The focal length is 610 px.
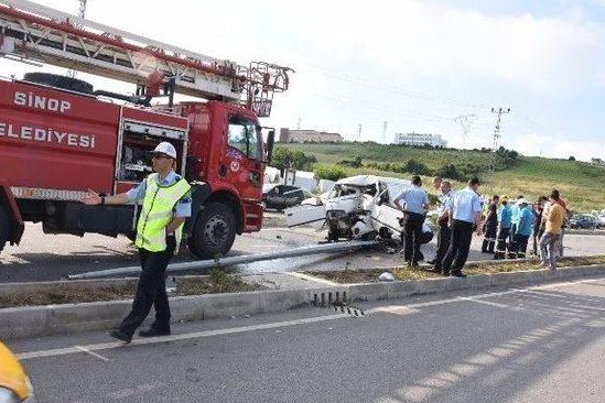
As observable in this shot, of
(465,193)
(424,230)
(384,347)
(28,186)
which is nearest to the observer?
(384,347)

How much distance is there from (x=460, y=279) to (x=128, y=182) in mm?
5541

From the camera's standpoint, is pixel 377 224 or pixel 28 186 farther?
pixel 377 224

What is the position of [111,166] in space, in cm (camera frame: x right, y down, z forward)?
(-275, -50, 894)

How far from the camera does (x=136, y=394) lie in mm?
4158

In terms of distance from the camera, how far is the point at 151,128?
31.0 feet

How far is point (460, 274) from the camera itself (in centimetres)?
1032

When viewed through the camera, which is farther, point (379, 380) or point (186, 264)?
point (186, 264)

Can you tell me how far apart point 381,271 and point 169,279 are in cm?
382

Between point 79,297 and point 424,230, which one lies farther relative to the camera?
point 424,230

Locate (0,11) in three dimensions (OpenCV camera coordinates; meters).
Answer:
(-4.08, -2.57, 8.40)

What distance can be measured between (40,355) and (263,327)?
7.47ft

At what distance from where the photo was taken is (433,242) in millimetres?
17941

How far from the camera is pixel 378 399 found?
14.8 ft

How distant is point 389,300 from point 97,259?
4520 mm

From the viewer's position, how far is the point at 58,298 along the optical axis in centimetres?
593

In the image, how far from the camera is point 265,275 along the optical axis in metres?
8.40

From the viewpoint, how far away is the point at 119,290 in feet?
21.7

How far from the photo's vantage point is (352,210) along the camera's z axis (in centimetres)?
1441

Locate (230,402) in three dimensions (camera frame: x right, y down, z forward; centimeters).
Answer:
(-49, 137, 419)

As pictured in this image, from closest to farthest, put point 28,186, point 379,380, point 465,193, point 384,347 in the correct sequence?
point 379,380 → point 384,347 → point 28,186 → point 465,193

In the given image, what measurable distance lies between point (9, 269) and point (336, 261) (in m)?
6.22

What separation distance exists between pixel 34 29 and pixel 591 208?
3140 inches
